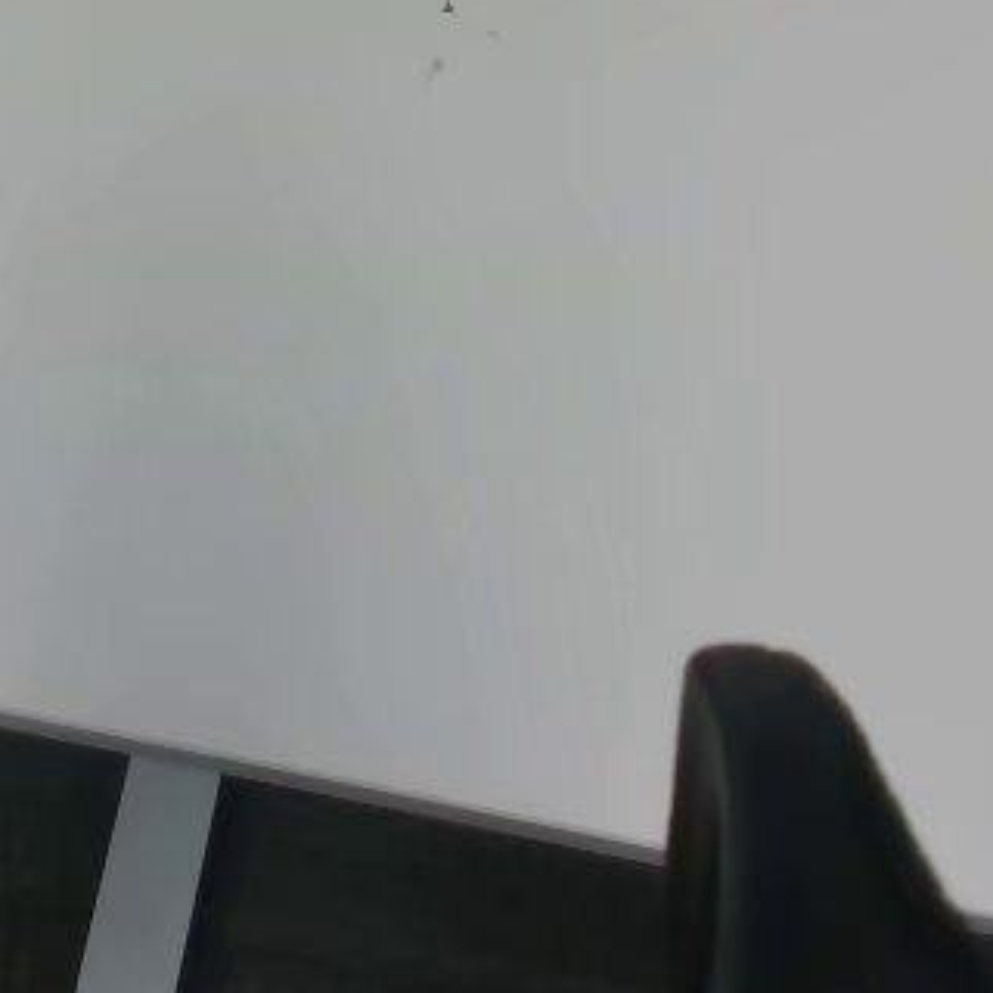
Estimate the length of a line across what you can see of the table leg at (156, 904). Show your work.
True span ≈ 6.7 cm
Opposite edges: (101, 892), (191, 913)
Span in pixels = sqrt((191 - 101)^2 + (913 - 892)^2) = 92 px
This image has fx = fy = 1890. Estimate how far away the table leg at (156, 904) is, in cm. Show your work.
Depth = focal length * true span / span in pixels = 1890 * 6.7 / 92 = 137.6 cm
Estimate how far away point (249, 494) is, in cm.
50.6
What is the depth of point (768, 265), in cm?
53.5
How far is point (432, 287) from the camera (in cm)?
53.3
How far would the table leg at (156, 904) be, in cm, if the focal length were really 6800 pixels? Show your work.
Depth = focal length * true span / span in pixels = 6800 * 6.7 / 92 = 495.2 cm
